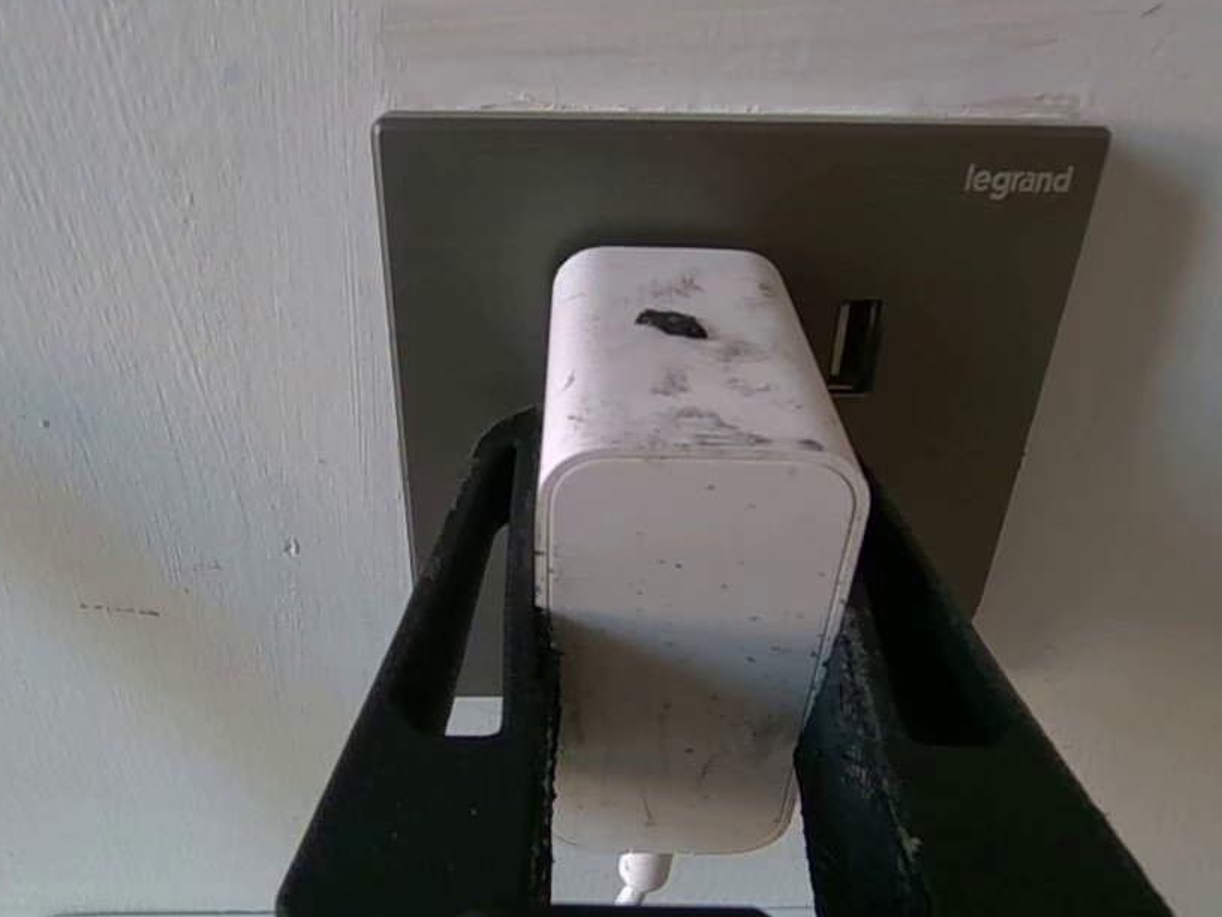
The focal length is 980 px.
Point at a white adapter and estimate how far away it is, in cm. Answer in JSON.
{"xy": [700, 477], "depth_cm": 8.7}
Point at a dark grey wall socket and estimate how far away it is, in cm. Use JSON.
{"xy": [912, 218], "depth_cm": 12.1}
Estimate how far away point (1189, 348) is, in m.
0.140
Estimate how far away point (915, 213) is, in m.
0.121
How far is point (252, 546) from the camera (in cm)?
15.3
